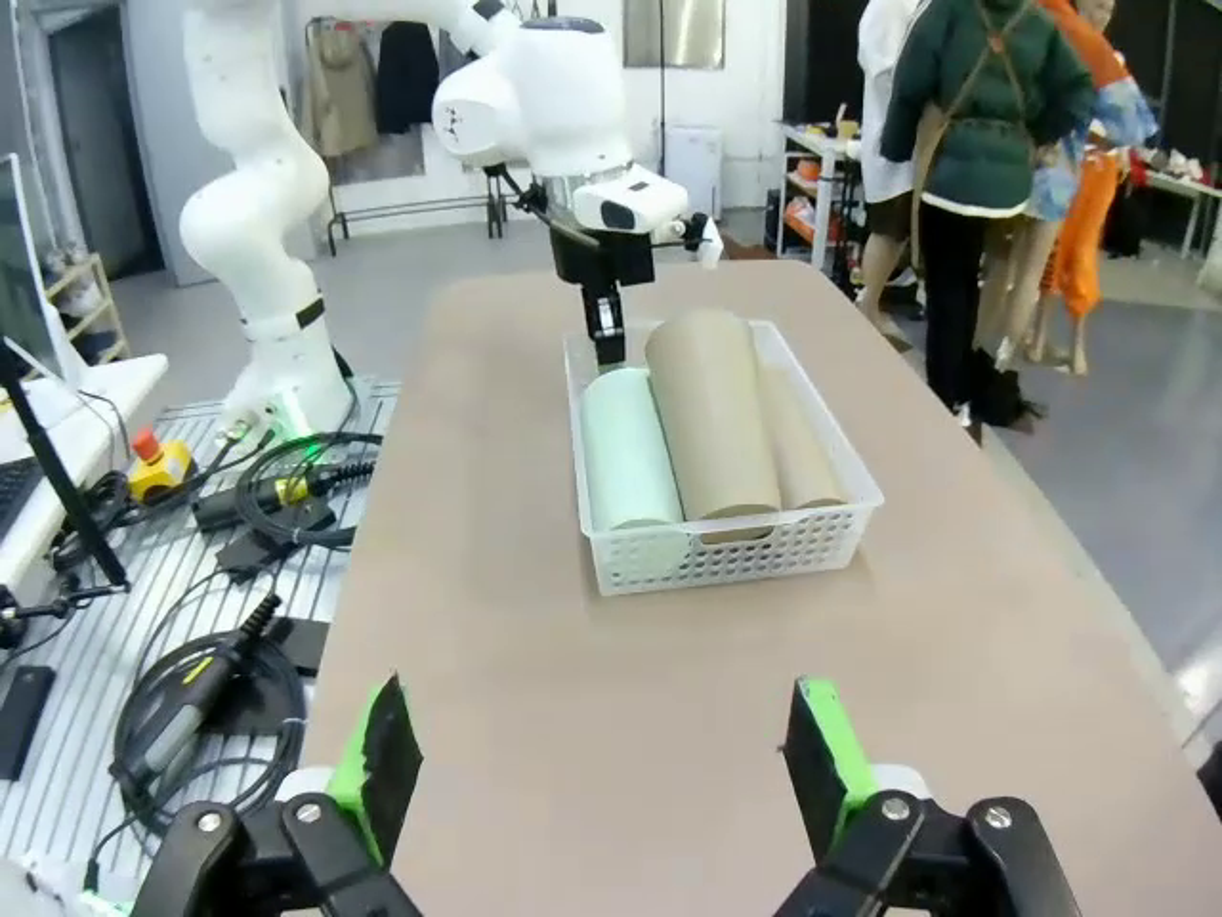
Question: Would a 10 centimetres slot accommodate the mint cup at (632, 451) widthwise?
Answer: yes

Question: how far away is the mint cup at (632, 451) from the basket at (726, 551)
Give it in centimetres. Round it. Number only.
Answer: 10

